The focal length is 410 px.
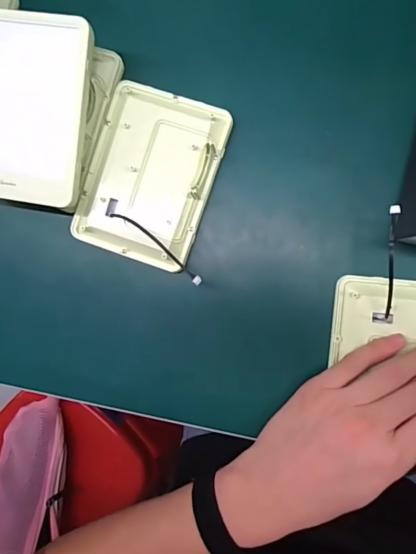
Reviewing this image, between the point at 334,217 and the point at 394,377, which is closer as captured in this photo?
the point at 394,377

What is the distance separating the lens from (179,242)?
32.7 centimetres

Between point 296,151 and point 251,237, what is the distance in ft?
0.25

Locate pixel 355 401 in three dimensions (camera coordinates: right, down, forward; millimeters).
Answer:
(102, 86, 284)

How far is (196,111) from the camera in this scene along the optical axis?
1.049 ft

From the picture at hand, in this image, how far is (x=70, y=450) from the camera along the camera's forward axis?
633 mm

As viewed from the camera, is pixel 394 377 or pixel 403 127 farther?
pixel 403 127

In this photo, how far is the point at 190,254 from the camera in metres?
0.34

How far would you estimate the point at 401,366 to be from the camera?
0.939 ft

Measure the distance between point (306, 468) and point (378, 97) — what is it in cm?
29.0

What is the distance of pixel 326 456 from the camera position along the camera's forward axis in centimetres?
28.1

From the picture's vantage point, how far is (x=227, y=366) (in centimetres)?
33.3

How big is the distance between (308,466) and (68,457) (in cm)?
47.0

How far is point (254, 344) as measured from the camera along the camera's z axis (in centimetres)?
33.3

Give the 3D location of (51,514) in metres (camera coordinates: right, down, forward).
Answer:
(-0.230, 0.351, 0.604)

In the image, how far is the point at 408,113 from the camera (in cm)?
32.3

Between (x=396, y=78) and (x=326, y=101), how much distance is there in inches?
2.28

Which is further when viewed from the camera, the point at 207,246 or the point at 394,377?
the point at 207,246

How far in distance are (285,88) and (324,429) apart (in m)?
0.27

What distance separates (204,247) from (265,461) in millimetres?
170

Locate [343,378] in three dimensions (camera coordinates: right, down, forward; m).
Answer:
(0.098, 0.073, 0.296)
